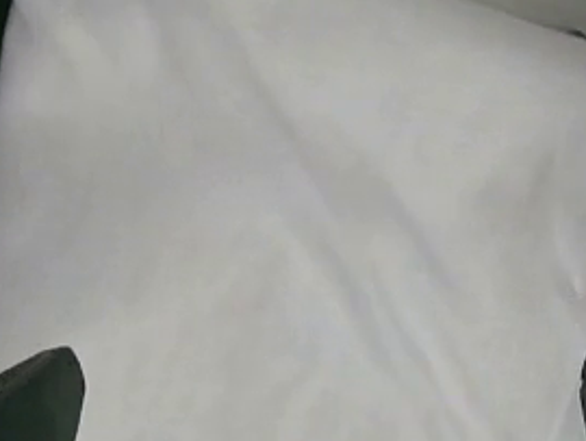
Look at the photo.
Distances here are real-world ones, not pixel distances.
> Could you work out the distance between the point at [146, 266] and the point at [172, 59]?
55 millimeters
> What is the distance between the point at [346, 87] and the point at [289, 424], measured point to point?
110 millimeters
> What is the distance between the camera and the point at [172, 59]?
218 millimeters
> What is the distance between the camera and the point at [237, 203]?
244 millimeters
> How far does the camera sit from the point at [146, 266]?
231 millimeters
